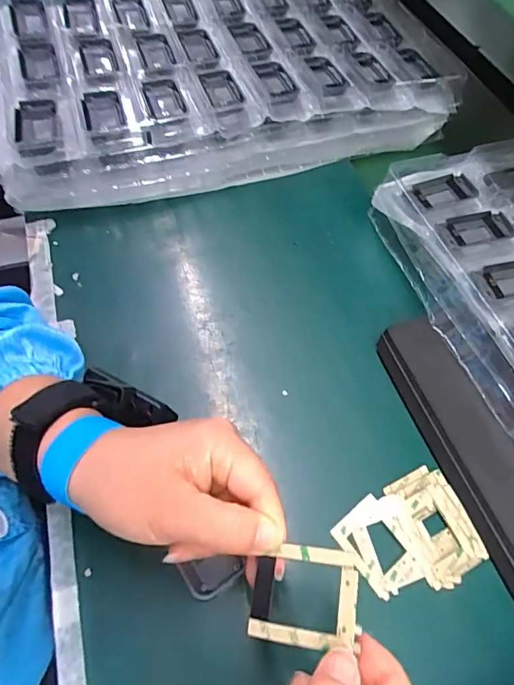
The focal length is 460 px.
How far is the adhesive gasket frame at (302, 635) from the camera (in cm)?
21.9
